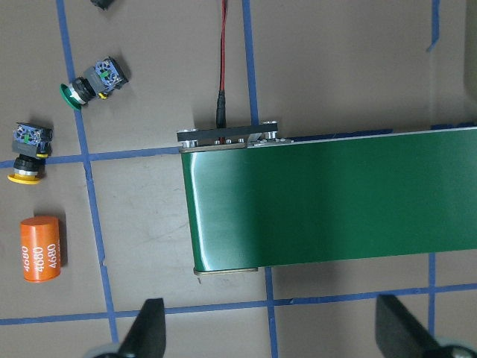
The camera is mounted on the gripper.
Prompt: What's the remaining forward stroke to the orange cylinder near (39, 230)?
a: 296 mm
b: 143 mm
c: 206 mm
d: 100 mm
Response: a

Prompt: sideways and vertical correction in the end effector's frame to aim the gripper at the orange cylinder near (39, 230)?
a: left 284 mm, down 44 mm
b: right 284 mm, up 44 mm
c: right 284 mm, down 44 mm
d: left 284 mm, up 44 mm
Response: a

